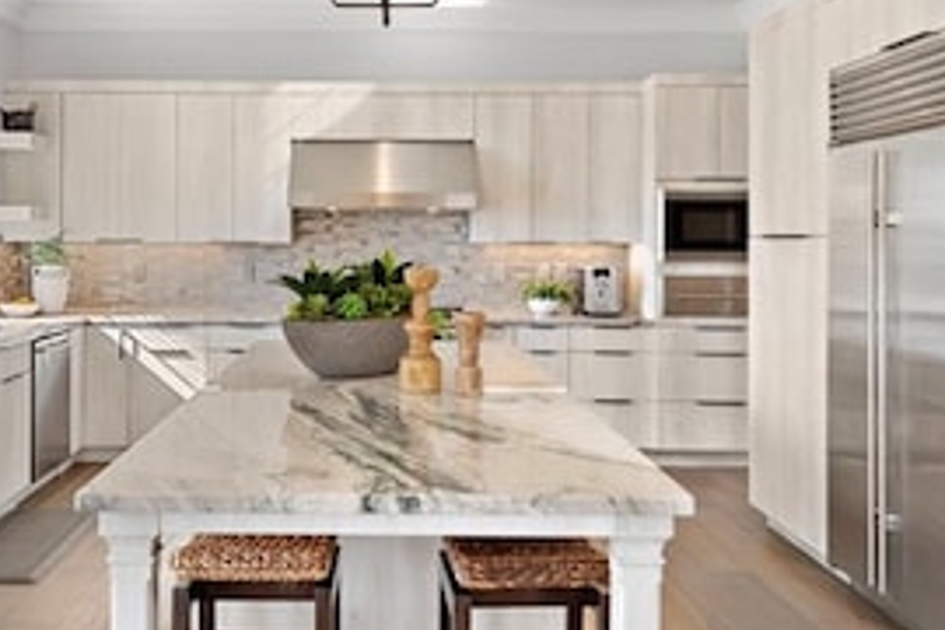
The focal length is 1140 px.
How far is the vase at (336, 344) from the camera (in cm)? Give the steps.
Edges: (285, 342), (407, 340)
True size ~ 37.2 cm
Size in pixels = sqrt((407 - 285)**2 + (342 - 340)**2) = 122 px
Depth = focal length * true size / size in pixels = 1140 * 37.2 / 122 = 347.6 cm
